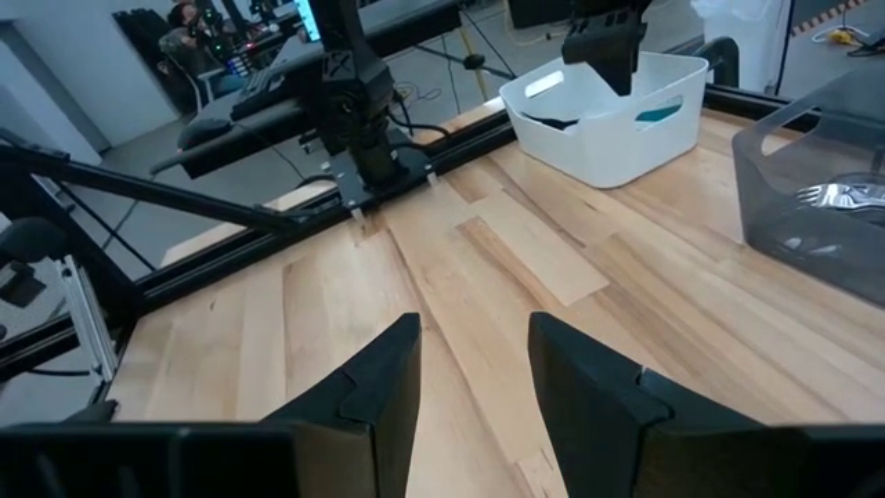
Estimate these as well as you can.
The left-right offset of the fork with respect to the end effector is 25.7 cm to the right.
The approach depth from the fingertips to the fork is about 19.8 cm.
